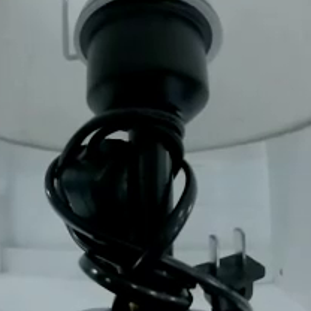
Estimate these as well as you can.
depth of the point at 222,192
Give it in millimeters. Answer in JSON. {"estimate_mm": 502}
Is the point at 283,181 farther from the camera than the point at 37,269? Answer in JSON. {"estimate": false}
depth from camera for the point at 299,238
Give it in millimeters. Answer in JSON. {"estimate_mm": 346}
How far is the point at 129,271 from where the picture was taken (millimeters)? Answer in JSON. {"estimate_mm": 76}
